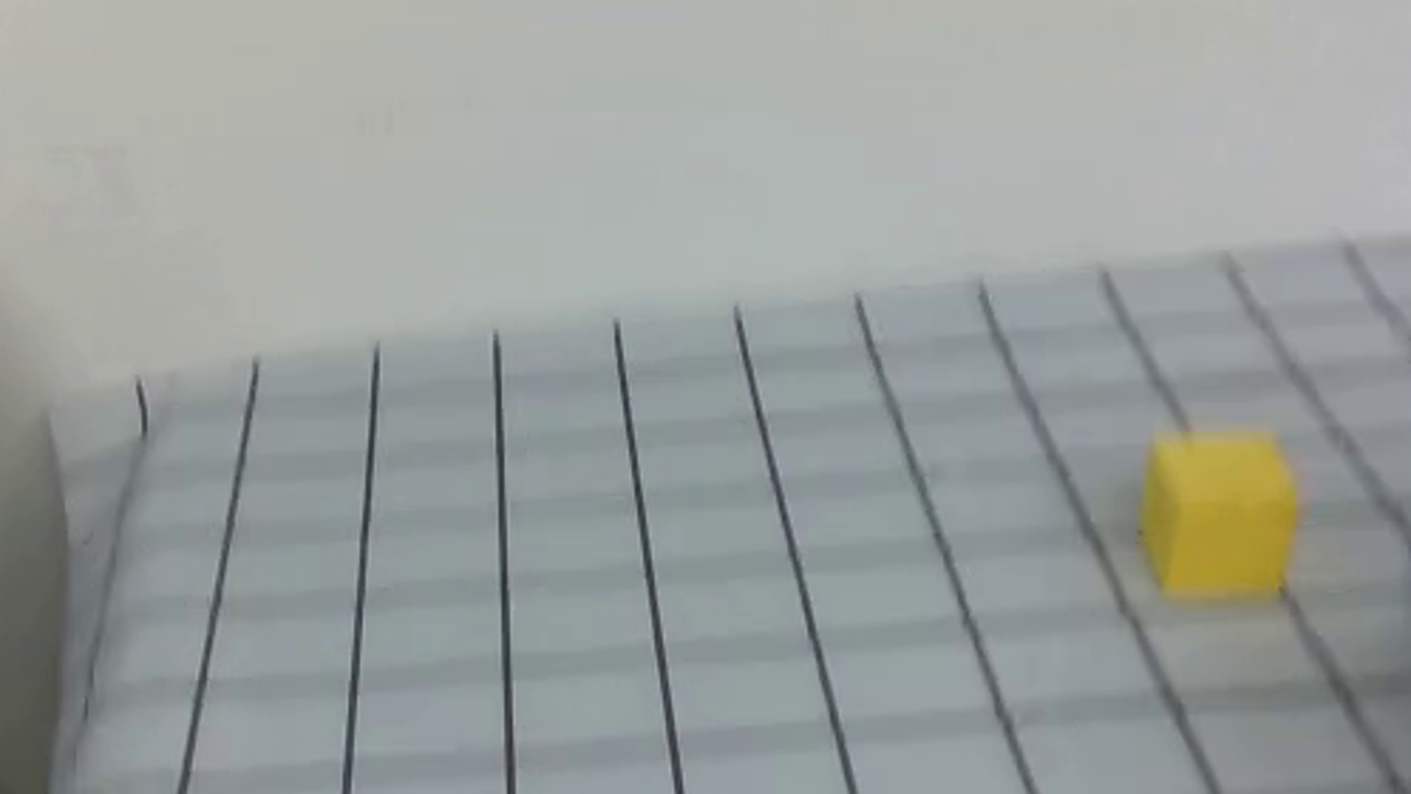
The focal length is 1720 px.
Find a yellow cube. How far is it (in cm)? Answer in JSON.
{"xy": [1216, 517], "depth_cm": 54.1}
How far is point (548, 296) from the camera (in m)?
0.713
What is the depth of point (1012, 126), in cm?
68.5
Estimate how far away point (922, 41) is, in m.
0.662
